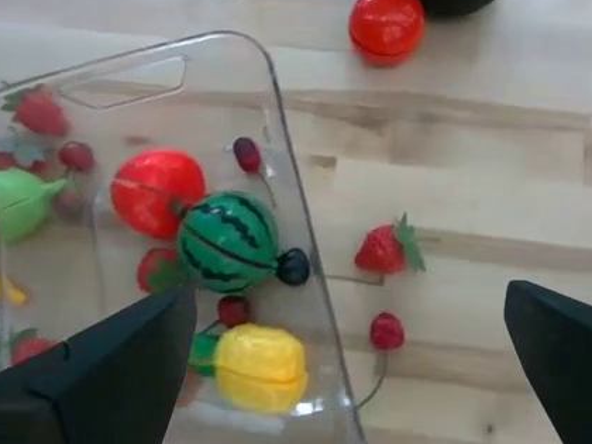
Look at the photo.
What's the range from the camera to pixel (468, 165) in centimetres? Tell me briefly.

32 cm from the camera.

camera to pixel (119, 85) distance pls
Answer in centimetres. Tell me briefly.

Estimated at 37 cm.

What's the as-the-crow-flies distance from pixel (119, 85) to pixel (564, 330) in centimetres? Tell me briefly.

Best guess: 37 cm.

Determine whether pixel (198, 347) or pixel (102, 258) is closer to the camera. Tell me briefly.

I'd say pixel (198, 347).

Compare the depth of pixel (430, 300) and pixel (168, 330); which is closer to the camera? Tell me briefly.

The nearer one is pixel (168, 330).

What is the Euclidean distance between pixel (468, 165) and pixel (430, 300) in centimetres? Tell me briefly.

Best guess: 10 cm.

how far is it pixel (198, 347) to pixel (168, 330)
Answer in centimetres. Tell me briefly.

That's roughly 20 cm.

